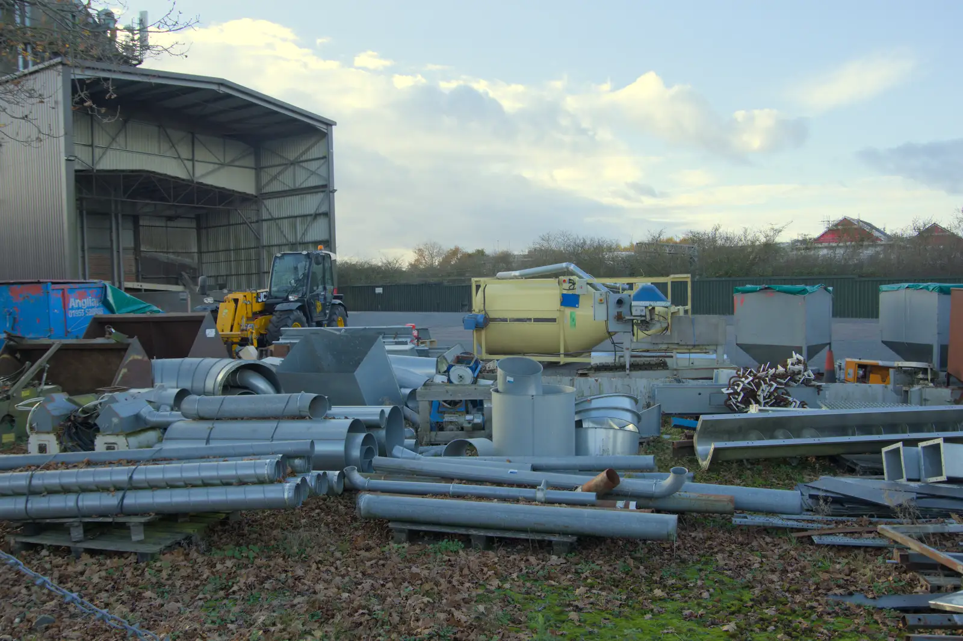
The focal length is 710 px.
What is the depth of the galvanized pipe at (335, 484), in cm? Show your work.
Opposite edges: (335, 470), (335, 495)
True span ≈ 20.8 cm
Apparent span = 495 − 470 = 25 px
Distance from the camera = focal length × true span / apparent span = 710 × 20.8 / 25 = 590.7 cm
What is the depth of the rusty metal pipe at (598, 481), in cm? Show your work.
Opposite edges: (582, 491), (614, 470)
True span ≈ 29.2 cm
Apparent span = √((614 − 582)² + (491 − 470)²) = 38 px
Distance from the camera = focal length × true span / apparent span = 710 × 29.2 / 38 = 545.6 cm
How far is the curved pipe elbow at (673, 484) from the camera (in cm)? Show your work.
Opposite edges: (685, 467), (655, 497)
True span ≈ 31.1 cm
Apparent span = √((685 − 655)² + (497 − 467)²) = 42 px
Distance from the camera = focal length × true span / apparent span = 710 × 31.1 / 42 = 525.7 cm
